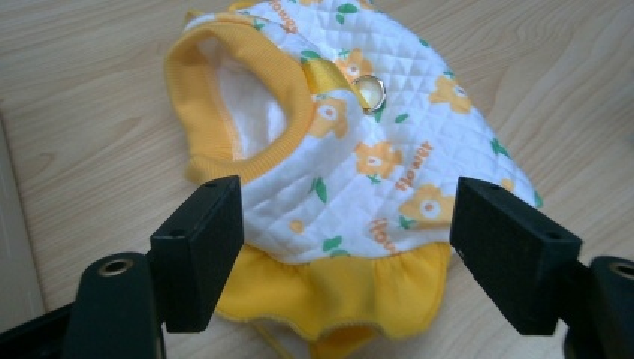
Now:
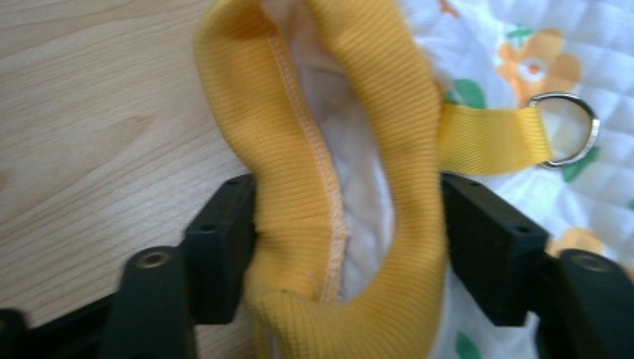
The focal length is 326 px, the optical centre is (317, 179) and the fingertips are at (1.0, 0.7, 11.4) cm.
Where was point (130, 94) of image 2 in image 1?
[127, 108]
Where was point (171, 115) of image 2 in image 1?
[151, 116]
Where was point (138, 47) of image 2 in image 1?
[130, 83]
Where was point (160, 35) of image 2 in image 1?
[144, 76]
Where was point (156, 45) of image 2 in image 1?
[142, 82]
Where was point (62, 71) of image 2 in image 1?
[85, 99]
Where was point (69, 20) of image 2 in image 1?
[88, 74]
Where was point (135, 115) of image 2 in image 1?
[130, 117]
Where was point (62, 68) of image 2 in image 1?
[85, 98]
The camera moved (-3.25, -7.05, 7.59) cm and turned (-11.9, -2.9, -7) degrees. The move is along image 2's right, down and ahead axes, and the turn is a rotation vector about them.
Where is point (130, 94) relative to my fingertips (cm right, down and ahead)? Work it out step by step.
In image 1: (127, 108)
Lens distortion: small
Corrected for the turn = (127, 108) rotated by (11.9, 2.9, 7) degrees = (150, 12)
Shift in y = 12 − 94 = -82 px
Pixels from centre = 12 − 179 = -167 px
Depth = (focal length × move down − pixels from centre × move ahead) / shift = (326 × (-7.05) − (-167) × 7.59) / (-82) = (-2298.3 − (-1267.53)) / (-82) = -1030.77 / (-82) = 12.6 cm
Right of the camera = (x − centre x) × depth / focal length = (130 − 317) × 12.6 / 326 = -7.2 cm
Down from the camera = (y − centre y) × depth / focal length = (94 − 179) × 12.6 / 326 = -3.3 cm
From the fingertips = (right, down, depth) − fingertips = (-7.2, -3.3, 12.6) − (1.0, 0.7, 11.4) = (-8.2, -4.0, 1.2) cm
Between the fingers? no
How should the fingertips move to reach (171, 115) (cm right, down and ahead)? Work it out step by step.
In image 1: (151, 116)
Lens distortion: small
Corrected for the turn = (151, 116) rotated by (11.9, 2.9, 7) degrees = (174, 24)
Shift in y = 24 − 115 = -91 px
Pixels from centre = 24 − 179 = -155 px
Depth = (focal length × move down − pixels from centre × move ahead) / shift = (326 × (-7.05) − (-155) × 7.59) / (-91) = (-2298.3 − (-1176.45)) / (-91) = -1121.85 / (-91) = 12.3 cm
Right of the camera = (x − centre x) × depth / focal length = (171 − 317) × 12.3 / 326 = -5.5 cm
Down from the camera = (y − centre y) × depth / focal length = (115 − 179) × 12.3 / 326 = -2.4 cm
From the fingertips = (right, down, depth) − fingertips = (-5.5, -2.4, 12.3) − (1.0, 0.7, 11.4) = (-6.5, -3.1, 0.9) cm
Between the fingers? no
